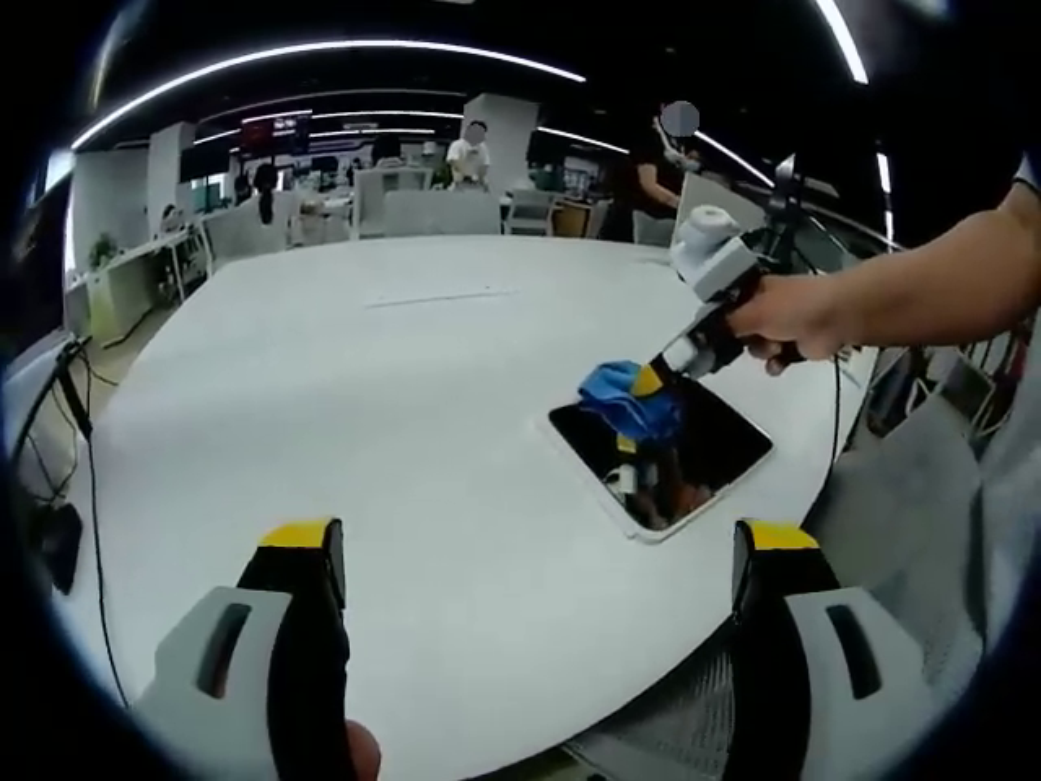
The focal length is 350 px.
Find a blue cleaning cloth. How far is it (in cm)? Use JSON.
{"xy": [648, 418], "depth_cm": 32.4}
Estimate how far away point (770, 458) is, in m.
0.330
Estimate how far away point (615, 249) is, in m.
1.313
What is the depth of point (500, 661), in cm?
15.3
